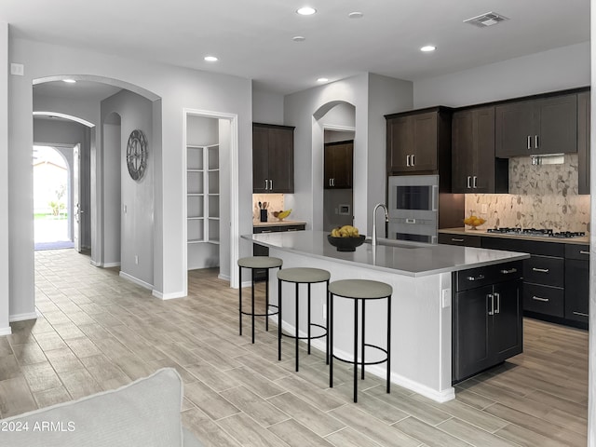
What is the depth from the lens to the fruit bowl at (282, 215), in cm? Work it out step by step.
Edge pixels: (272, 213), (291, 210)
True size parallel to the image plane ~ 31.2 cm
Size in pixels = sqrt((291 - 272)**2 + (213 - 210)**2) = 19 px
Focal length ~ 480 px
Depth = focal length * true size / size in pixels = 480 * 31.2 / 19 = 788.2 cm
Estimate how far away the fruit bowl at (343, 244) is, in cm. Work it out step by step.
Edge pixels: (327, 239), (365, 239)
True size parallel to the image plane ~ 29.2 cm
Size in pixels = 365 - 327 = 38 px
Depth = focal length * true size / size in pixels = 480 * 29.2 / 38 = 368.8 cm
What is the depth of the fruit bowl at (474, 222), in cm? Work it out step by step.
Edge pixels: (464, 218), (483, 224)
True size parallel to the image plane ~ 24.8 cm
Size in pixels = sqrt((483 - 464)**2 + (224 - 218)**2) = 20 px
Depth = focal length * true size / size in pixels = 480 * 24.8 / 20 = 595.2 cm
